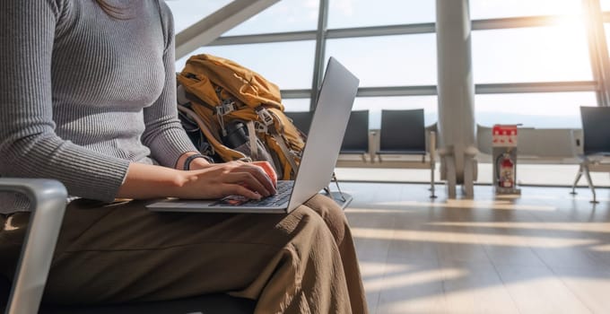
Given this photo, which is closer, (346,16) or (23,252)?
(23,252)

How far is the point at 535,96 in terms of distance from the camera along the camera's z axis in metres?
5.62

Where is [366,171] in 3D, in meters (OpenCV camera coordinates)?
(0.94, 0.23, 6.52)

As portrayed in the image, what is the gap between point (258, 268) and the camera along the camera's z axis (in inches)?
23.9

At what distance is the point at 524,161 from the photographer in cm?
597

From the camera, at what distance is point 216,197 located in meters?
0.70

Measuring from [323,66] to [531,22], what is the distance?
2844mm

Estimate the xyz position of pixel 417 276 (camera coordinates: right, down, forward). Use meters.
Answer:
(0.52, 0.55, 1.95)

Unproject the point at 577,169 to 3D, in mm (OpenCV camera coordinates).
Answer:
(3836, 171, 6000)

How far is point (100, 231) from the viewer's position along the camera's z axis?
64 centimetres

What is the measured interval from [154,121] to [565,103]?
19.9ft

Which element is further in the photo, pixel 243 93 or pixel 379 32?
pixel 379 32

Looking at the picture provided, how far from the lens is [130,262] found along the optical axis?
63cm

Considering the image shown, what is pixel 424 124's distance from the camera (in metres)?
5.21

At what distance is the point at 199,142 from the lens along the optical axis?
1515mm

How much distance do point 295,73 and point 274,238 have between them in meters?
5.83

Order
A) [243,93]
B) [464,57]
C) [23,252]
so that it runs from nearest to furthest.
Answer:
1. [23,252]
2. [243,93]
3. [464,57]

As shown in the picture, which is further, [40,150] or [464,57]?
[464,57]

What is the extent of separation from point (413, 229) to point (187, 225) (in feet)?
8.39

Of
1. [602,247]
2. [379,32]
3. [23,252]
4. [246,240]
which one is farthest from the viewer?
[379,32]

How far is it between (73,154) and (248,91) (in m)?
0.96

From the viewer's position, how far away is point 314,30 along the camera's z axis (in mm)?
6297

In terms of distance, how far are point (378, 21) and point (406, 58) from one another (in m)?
0.68
